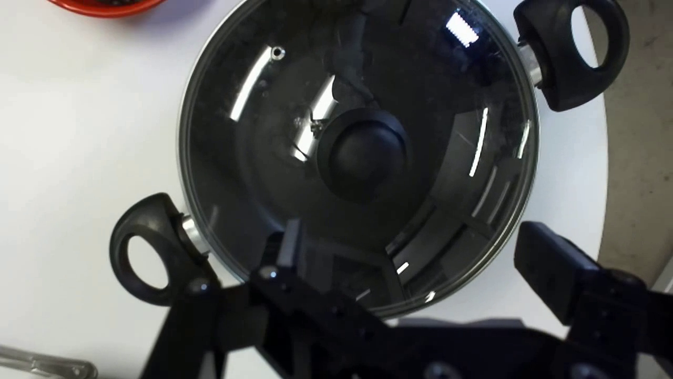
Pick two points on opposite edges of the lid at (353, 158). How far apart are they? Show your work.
True size: about 24.7 cm
Edge pixels: (180, 158), (536, 158)
Apparent size = 536 - 180 = 356 px
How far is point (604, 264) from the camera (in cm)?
125.7
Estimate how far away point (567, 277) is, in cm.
12.7
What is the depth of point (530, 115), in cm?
26.5
